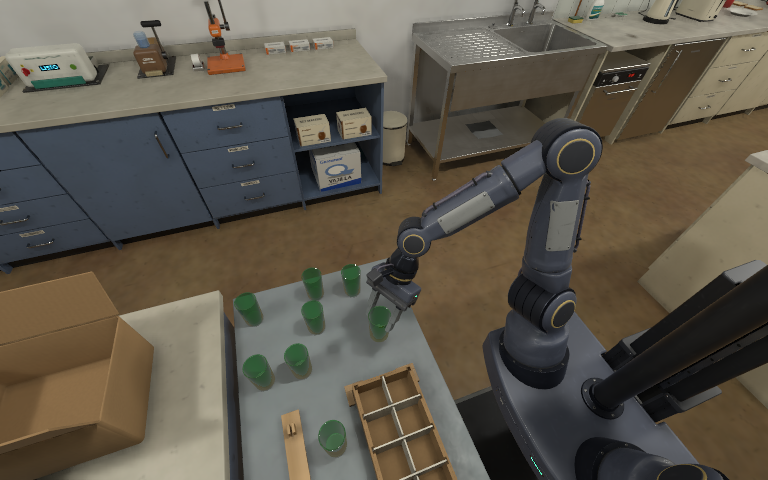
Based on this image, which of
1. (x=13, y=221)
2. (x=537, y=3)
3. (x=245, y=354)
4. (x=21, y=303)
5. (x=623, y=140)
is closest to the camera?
(x=21, y=303)

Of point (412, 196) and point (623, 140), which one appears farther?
point (623, 140)

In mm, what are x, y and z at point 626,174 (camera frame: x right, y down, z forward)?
(2041, -551, 2819)

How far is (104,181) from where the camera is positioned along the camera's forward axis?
181.2 cm

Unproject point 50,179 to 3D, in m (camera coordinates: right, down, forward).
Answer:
(-1.711, -0.310, 1.718)

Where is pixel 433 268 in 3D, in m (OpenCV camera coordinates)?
(0.313, 0.180, 2.119)

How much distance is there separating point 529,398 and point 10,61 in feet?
8.40

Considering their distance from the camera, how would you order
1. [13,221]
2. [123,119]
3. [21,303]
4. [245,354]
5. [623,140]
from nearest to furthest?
[21,303] → [245,354] → [123,119] → [13,221] → [623,140]

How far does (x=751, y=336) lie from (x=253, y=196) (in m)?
2.25

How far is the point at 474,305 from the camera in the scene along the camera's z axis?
194.6cm

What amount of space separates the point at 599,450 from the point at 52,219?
2627 mm

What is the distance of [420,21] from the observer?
2369 millimetres

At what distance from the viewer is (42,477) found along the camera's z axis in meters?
0.64

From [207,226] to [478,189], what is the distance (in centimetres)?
220.7

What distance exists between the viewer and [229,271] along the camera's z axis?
6.804 feet

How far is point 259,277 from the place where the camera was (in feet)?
6.72

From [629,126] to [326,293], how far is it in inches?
131.15

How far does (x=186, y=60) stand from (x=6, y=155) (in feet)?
3.25

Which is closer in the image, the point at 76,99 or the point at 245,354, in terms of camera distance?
the point at 245,354

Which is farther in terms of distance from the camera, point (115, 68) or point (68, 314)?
point (115, 68)

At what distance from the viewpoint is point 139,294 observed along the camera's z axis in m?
1.95

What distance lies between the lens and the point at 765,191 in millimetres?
1421

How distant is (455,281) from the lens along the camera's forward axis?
205.6cm
